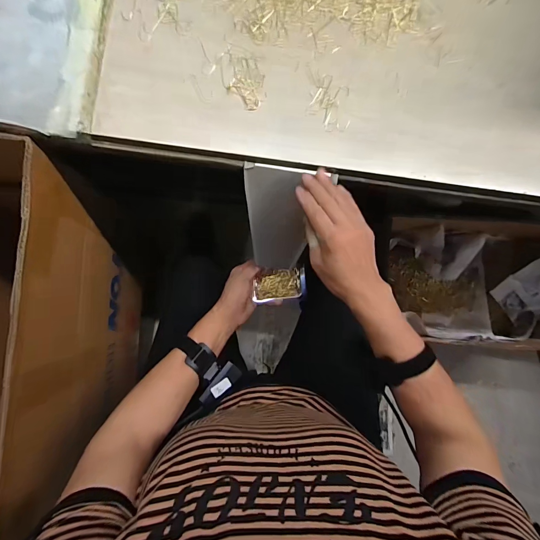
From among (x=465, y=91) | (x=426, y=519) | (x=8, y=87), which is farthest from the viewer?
(x=465, y=91)

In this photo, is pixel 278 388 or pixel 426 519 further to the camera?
pixel 278 388

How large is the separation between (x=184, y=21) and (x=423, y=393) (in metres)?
0.525

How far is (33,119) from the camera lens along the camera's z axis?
1.206 feet

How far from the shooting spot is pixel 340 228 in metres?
0.345

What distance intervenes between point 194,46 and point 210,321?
0.359 meters

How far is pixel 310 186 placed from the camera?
14.87 inches

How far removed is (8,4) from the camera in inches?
14.53

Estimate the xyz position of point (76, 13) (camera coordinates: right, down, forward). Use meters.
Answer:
(-0.230, -0.306, 0.382)

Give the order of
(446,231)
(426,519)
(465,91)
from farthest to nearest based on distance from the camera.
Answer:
(446,231) → (465,91) → (426,519)

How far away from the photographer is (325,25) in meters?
0.406

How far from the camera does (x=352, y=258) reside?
347mm

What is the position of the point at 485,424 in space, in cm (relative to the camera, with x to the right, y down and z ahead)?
(87.3, 62.6, 130.1)

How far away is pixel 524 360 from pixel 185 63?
1480mm

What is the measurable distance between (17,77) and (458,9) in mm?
563

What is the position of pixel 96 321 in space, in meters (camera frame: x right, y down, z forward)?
(-0.303, 0.090, 0.560)

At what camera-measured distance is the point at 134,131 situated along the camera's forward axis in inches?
14.87

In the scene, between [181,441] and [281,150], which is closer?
[181,441]

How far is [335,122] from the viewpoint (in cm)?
39.8

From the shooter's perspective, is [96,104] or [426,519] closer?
[426,519]

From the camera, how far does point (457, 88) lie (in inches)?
16.41

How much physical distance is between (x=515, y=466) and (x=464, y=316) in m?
0.891

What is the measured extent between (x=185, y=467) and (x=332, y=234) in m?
0.259
